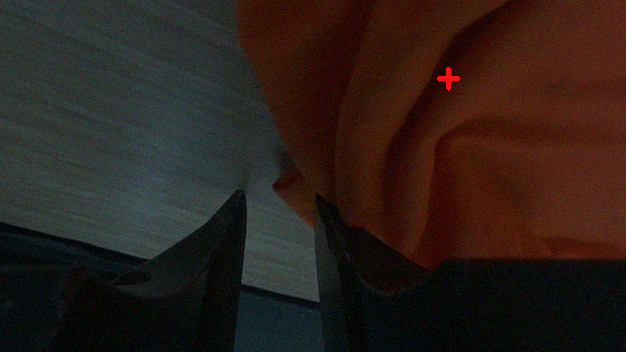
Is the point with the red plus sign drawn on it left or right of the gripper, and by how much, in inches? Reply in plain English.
Roughly 1.6 inches right.
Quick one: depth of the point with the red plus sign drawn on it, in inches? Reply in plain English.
Maybe 4.0 inches.
